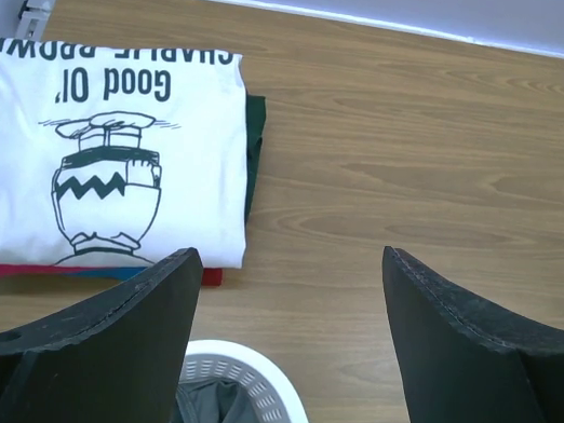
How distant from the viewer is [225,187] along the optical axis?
1.179ft

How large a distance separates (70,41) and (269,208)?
317 mm

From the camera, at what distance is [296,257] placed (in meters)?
0.433

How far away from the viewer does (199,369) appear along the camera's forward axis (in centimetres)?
33.3

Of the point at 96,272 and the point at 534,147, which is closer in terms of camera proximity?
the point at 96,272

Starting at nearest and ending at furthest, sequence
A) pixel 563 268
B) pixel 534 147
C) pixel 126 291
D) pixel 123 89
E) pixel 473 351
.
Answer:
pixel 473 351, pixel 126 291, pixel 123 89, pixel 563 268, pixel 534 147

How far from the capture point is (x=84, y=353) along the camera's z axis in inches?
2.93

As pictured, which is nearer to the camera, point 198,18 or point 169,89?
point 169,89

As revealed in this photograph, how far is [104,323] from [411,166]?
45.8cm

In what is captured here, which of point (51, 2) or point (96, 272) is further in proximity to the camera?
point (51, 2)

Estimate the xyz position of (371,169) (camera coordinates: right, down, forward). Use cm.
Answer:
(10.4, -4.8, 48.7)

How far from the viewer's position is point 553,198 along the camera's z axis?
0.502m

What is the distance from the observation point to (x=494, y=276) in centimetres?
45.0

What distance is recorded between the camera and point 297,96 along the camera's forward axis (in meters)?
0.518

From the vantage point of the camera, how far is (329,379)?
1.273ft

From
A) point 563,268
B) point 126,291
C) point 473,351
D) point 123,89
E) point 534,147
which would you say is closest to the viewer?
point 473,351

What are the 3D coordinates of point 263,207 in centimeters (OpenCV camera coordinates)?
(-1.9, -0.4, 45.1)

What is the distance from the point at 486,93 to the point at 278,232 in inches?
14.14

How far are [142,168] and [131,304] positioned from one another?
267mm

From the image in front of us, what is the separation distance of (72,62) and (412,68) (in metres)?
0.409

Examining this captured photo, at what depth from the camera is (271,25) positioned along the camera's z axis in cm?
56.3

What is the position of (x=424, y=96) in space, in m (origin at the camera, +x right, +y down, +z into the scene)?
(0.187, -0.151, 0.543)

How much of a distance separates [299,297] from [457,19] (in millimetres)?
460
